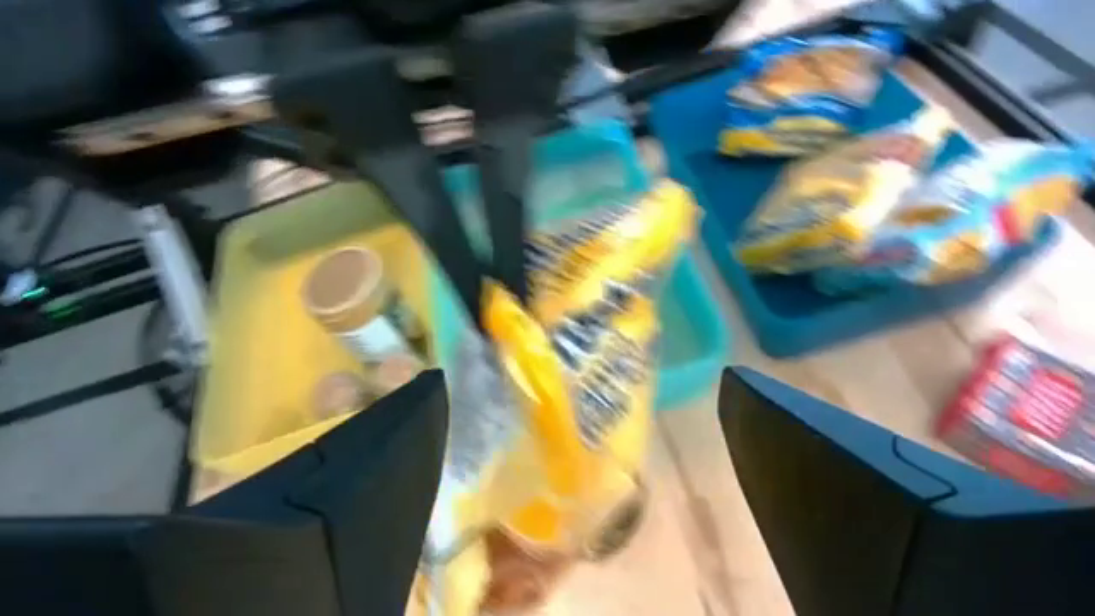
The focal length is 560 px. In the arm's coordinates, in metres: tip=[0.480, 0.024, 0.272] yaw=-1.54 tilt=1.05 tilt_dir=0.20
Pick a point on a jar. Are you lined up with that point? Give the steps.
Jar: at (343, 281)
Spot straight below the gripper: below the image
Offset right in the image ≈ -0.203 m
Offset up in the image ≈ 0.202 m
Image right, in the arm's axes = (cos(yaw), sin(yaw)) = (cos(-1.54), sin(-1.54)) = (0.031, -1.000)
Image up, in the arm's axes = (-sin(yaw), cos(yaw)) = (1.000, 0.031)
Move = offset right × image right + offset up × image up = -0.203 × (0.031, -1.000) + 0.202 × (1.000, 0.031) = (0.196, 0.209) m
New position = tip + move = (0.480, 0.024) + (0.196, 0.209) = (0.676, 0.233) m
Distance to move = √(0.196² + 0.209²) = 0.287 m
Lined up (within 0.02 m)? 0.287 ≥ 0.02, so no
